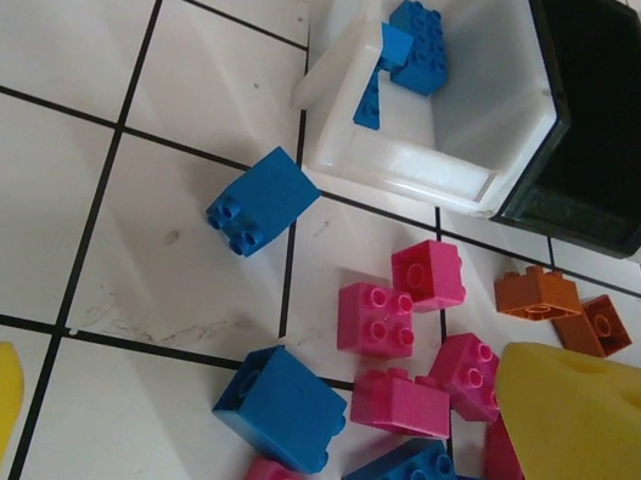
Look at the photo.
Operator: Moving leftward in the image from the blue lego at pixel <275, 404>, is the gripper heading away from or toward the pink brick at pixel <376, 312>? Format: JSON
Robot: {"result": "away from"}
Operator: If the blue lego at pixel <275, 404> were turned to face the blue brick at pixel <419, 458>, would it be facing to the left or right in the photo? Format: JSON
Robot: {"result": "right"}
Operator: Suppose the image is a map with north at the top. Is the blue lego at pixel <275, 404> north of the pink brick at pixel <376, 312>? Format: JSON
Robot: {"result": "no"}
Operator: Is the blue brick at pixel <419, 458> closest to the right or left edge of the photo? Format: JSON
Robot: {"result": "right"}
